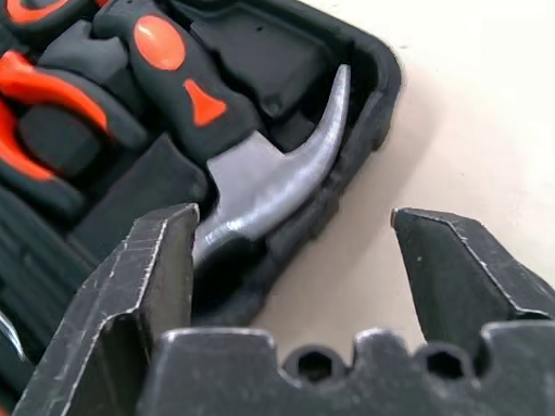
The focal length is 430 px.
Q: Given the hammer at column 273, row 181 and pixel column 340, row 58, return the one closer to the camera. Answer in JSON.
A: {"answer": "hammer at column 273, row 181"}
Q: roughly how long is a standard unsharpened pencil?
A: about 19 cm
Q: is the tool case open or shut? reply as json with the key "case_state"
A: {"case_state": "open"}
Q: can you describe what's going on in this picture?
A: a black moulded tool case sits on a pale, cream-coloured surface, holding tools with black and orange handles and a shiny metal claw-shaped head. two dark, scuffed gripper fingers reach in from the bottom of the view, with nothing held between them.
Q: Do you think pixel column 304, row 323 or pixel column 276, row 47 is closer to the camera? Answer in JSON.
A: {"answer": "pixel column 304, row 323"}
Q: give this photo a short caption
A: robot gripper beside an open tool case
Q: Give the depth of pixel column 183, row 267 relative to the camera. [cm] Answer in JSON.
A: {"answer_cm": 9.1}
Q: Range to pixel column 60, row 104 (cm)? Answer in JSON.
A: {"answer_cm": 18.6}
